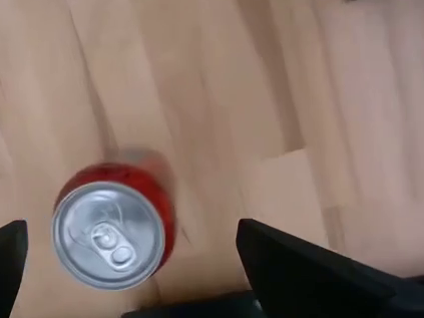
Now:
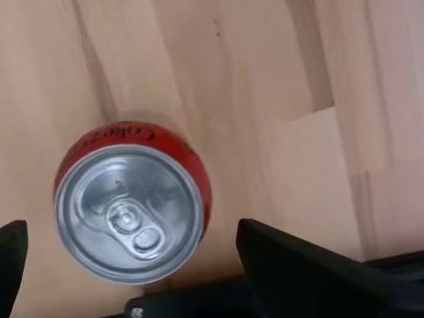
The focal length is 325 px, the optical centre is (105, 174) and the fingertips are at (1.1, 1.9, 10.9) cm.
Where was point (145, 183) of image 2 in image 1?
[121, 212]
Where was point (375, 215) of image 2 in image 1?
[346, 241]
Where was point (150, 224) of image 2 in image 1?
[124, 243]
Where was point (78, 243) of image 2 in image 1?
[70, 256]
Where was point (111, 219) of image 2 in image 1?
[95, 238]
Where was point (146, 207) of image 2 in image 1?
[121, 230]
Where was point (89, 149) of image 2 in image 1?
[80, 183]
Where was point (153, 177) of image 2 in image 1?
[127, 207]
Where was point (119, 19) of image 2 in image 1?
[120, 67]
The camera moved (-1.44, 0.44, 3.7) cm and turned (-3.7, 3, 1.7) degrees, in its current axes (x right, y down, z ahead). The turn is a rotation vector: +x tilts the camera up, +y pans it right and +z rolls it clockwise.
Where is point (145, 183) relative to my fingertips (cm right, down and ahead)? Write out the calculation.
Same point in image 1: (121, 212)
Lens distortion: small
Corrected for the turn = (121, 212) rotated by (3.7, -3, -1.7) degrees = (105, 191)
Shift in x = 105 - 145 = -40 px
Pixels from centre = 105 - 105 = 0 px
Depth = (focal length * move right - pixels from centre * move ahead) / shift = (325 * (-1.44) - 0 * 3.7) / (-40) = (-468 - 0) / (-40) = -468 / (-40) = 11.7 cm
Right of the camera = (x - centre x) * depth / focal length = (145 - 105) * 11.7 / 325 = 1.4 cm
Down from the camera = (y - centre y) * depth / focal length = (183 - 174) * 11.7 / 325 = 0.3 cm
From the fingertips = (right, down, depth) - fingertips = (1.4, 0.3, 11.7) - (1.1, 1.9, 10.9) = (0.3, -1.6, 0.8) cm
Would closing now pinch that exact spot? maybe
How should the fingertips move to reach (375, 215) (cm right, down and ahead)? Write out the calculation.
Same point in image 1: (346, 241)
Lens distortion: small
Corrected for the turn = (346, 241) rotated by (3.7, -3, -1.7) degrees = (320, 211)
Shift in x = 320 - 375 = -55 px
Pixels from centre = 320 - 105 = 215 px
Depth = (focal length * move right - pixels from centre * move ahead) / shift = (325 * (-1.44) - 215 * 3.7) / (-55) = (-468 - 795.5) / (-55) = -1263.5 / (-55) = 23.0 cm
Right of the camera ~ 19.4 cm
Down from the camera ~ 2.9 cm
From the fingertips = (right, down, depth) - fingertips = (19.4, 2.9, 23.0) - (1.1, 1.9, 10.9) = (18.3, 1.0, 12.1) cm
Would closing now pinch that exact spot? no
